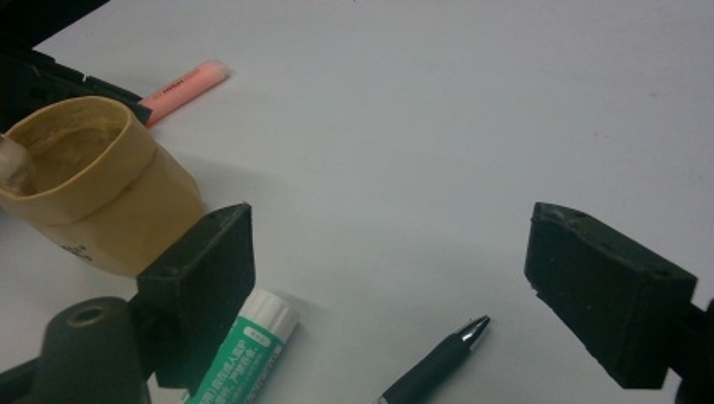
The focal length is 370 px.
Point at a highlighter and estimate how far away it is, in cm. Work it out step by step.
Pixel: (199, 79)
Endpoints: (152, 108), (224, 64)
Span in the image = sqrt((224 - 152)^2 + (108 - 64)^2) = 84 px
True span: about 7.3 cm
Distance from the camera = focal length * true span / span in the image = 370 * 7.3 / 84 = 32.2 cm
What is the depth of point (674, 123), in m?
0.208
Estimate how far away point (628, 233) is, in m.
0.172
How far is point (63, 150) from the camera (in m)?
0.202
